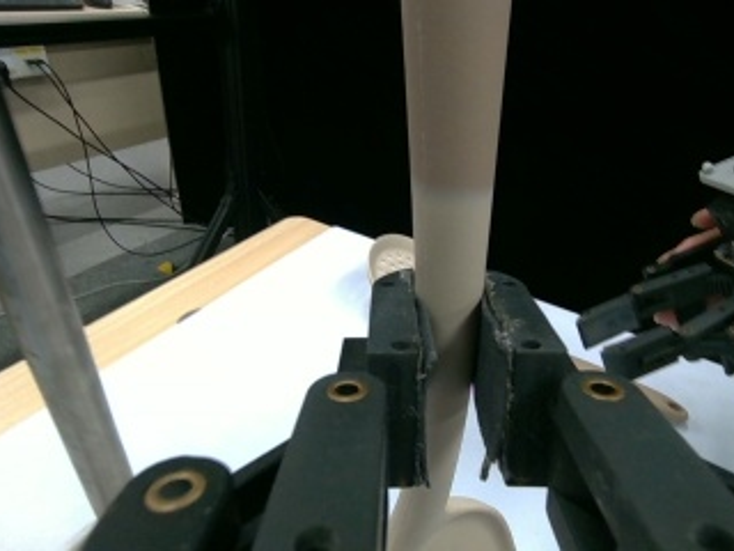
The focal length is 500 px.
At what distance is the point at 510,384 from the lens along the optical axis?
7.6cm

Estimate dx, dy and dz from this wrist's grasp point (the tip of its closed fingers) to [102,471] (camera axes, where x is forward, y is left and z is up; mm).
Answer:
(89, 121, -69)

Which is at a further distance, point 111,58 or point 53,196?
point 53,196

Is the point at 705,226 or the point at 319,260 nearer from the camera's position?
the point at 705,226

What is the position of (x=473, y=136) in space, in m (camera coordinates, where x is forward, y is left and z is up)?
(0.073, -0.016, 0.021)

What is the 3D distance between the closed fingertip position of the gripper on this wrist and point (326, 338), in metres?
0.374

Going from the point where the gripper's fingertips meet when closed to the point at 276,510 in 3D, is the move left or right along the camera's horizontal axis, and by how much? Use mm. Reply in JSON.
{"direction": "left", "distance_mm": 27}

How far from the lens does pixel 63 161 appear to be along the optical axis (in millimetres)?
1561

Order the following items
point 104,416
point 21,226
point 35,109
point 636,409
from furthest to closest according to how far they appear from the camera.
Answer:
point 35,109 > point 104,416 > point 21,226 > point 636,409

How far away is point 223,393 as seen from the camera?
1.363ft

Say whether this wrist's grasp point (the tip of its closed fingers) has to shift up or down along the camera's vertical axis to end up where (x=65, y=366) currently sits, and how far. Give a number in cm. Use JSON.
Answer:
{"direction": "down", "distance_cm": 2.3}

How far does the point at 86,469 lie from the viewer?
199 millimetres

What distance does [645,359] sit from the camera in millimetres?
260

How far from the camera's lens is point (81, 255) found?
68.51 inches

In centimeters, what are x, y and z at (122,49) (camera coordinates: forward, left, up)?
(154.2, 72.9, 67.9)

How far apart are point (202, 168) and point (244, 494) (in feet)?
5.201

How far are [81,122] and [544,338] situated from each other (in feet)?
5.711

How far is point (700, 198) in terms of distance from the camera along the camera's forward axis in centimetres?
97.4

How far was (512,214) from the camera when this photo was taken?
3.997 feet

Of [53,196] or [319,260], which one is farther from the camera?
[53,196]

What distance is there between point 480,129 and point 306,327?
0.430 m

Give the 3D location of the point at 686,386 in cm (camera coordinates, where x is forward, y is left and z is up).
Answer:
(43.7, -29.6, -10.3)

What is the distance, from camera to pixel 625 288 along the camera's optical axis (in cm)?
114.0

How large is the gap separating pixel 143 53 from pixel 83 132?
30.5 centimetres

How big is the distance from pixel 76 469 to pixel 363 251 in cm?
43.9

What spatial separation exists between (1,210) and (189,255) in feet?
5.578

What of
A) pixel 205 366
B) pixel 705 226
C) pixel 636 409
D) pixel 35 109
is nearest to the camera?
pixel 636 409
